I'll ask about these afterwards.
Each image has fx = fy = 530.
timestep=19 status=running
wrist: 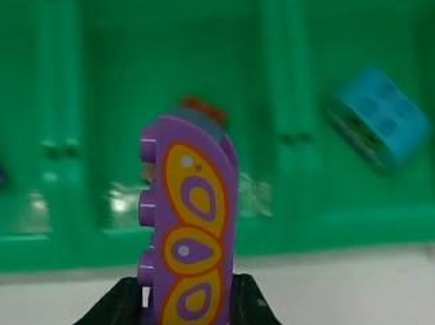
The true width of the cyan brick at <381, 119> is 58 mm.
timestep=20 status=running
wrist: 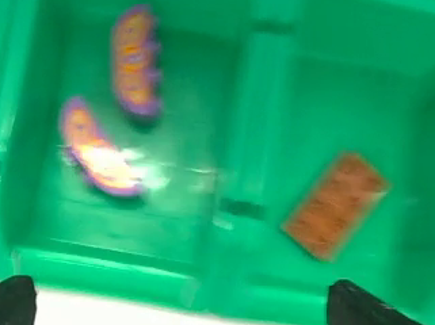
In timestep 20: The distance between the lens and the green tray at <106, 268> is 276 mm.
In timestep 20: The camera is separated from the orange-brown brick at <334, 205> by 322 mm.
